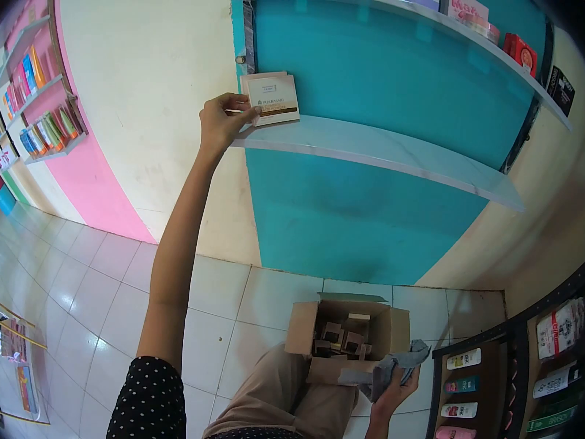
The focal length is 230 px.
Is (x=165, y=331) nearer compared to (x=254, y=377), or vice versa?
(x=165, y=331)

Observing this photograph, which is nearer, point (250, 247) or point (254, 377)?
point (254, 377)

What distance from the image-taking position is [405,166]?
315mm

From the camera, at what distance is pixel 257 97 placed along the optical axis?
12.34 inches

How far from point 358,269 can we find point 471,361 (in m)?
0.577

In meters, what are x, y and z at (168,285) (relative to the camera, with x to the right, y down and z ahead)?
(-0.150, 0.080, 0.235)

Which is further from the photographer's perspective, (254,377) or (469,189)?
(254,377)

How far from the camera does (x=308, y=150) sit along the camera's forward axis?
1.075ft

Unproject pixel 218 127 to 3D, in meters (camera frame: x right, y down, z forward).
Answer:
(-0.097, -0.125, 0.272)

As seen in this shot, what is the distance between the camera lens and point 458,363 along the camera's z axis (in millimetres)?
502

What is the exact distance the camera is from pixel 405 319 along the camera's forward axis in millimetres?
600

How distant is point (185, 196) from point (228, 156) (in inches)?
10.76

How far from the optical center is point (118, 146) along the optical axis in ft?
1.634

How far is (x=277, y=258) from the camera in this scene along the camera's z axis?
828 mm

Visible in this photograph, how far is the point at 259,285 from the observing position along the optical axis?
857mm

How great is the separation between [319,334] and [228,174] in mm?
586

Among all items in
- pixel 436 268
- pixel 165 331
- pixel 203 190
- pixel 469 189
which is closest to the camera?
pixel 165 331

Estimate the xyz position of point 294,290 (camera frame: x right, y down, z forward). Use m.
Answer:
(0.011, 0.278, 0.855)

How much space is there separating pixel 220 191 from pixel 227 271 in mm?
413

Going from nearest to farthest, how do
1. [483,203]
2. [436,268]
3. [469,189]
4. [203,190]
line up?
[203,190], [469,189], [483,203], [436,268]

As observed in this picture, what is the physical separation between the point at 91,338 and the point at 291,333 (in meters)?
0.931

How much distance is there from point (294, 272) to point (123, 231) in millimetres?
891

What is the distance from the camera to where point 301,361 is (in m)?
0.591
